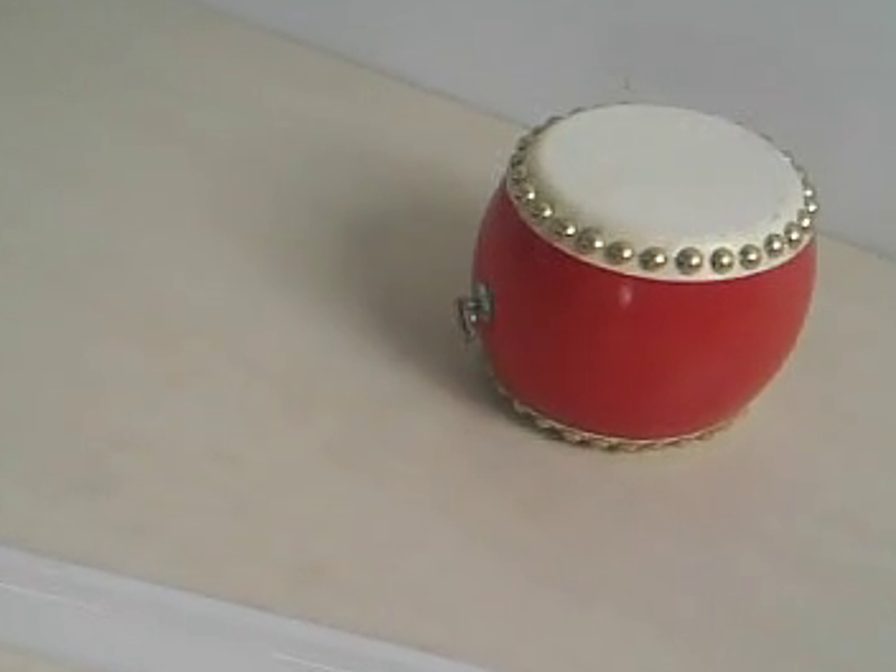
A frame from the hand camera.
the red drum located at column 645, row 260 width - 0.14 m
